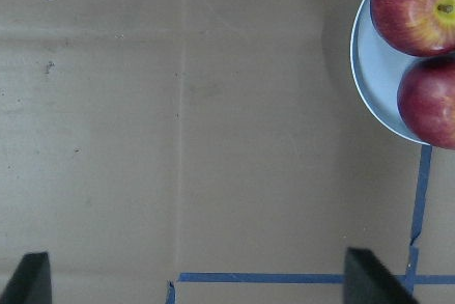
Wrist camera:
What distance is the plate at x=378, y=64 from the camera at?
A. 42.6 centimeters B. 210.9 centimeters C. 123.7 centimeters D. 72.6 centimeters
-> A
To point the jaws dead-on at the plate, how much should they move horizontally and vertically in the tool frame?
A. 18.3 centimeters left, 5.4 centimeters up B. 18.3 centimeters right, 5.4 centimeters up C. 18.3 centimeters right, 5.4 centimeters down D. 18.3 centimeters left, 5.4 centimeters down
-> B
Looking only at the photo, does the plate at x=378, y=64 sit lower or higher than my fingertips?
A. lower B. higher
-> B
